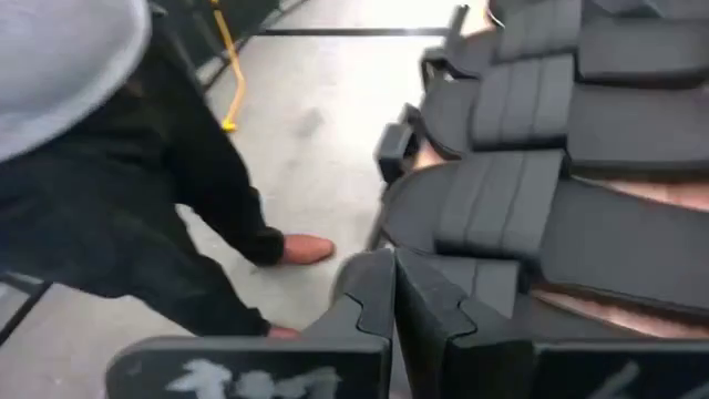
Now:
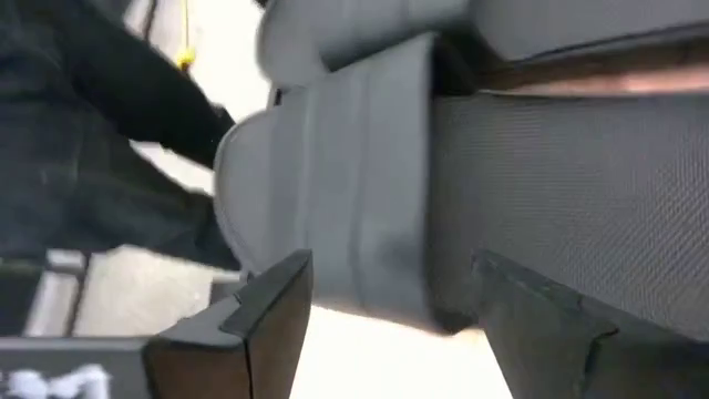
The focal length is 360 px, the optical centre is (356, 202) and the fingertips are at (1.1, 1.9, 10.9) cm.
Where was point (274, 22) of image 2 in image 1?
[397, 200]
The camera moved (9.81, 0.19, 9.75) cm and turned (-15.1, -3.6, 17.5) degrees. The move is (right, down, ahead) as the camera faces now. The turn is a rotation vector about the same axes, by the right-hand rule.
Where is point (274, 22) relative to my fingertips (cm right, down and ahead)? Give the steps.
In image 1: (397, 200)
Lens distortion: small
Corrected for the turn = (397, 200) rotated by (15.1, 3.6, -17.5) degrees = (405, 87)
Shift in x = 405 - 274 = 131 px
Pixels from centre = 405 - 356 = 49 px
Depth = (focal length × move right - pixels from centre × move ahead) / shift = (360 × 9.81 - 49 × 9.75) / 131 = (3531.6 - 477.75) / 131 = 3053.85 / 131 = 23.3 cm
Right of the camera = (x - centre x) × depth / focal length = (274 - 356) × 23.3 / 360 = -5.3 cm
Down from the camera = (y - centre y) × depth / focal length = (22 - 202) × 23.3 / 360 = -11.7 cm
From the fingertips = (right, down, depth) - fingertips = (-5.3, -11.7, 23.3) - (1.1, 1.9, 10.9) = (-6.4, -13.6, 12.4) cm
Between the fingers? no
